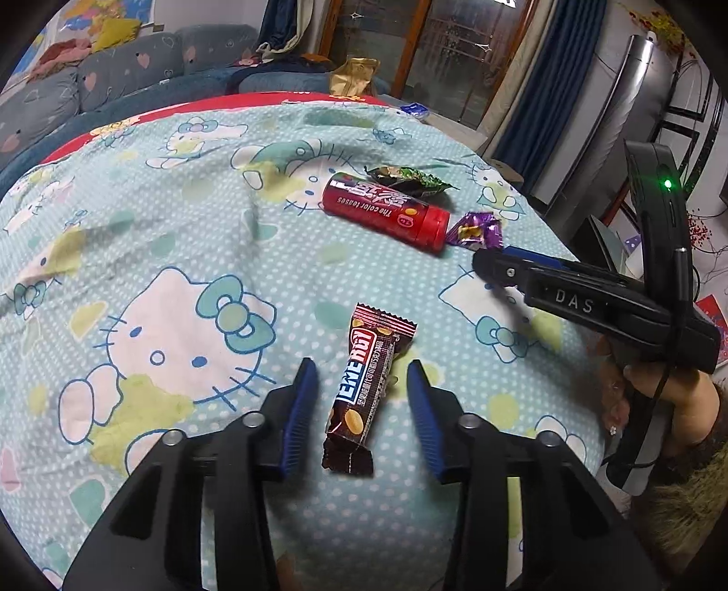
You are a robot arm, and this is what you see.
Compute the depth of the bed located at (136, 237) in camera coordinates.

Somewhere near 13.9 centimetres.

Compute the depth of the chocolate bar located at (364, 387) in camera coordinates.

Somewhere near 10.8 centimetres.

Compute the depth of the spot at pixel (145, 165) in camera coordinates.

Somewhere near 19.5 centimetres.

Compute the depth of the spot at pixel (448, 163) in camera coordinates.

Somewhere near 29.3 centimetres.

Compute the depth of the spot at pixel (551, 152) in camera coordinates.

Somewhere near 145.9 centimetres.

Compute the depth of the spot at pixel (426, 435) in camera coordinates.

Somewhere near 8.3 centimetres.

